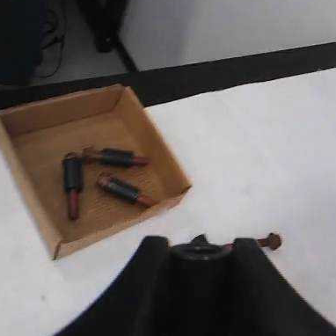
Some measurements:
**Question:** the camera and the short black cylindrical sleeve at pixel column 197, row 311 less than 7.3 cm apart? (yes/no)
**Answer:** No.

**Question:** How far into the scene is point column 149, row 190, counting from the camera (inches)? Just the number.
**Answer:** 20.5

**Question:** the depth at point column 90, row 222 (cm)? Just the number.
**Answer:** 47.8

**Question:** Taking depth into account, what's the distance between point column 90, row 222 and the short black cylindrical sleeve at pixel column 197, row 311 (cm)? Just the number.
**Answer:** 38.6

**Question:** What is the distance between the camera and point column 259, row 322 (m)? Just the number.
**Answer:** 0.078

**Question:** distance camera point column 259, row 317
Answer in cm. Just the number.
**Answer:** 7.9

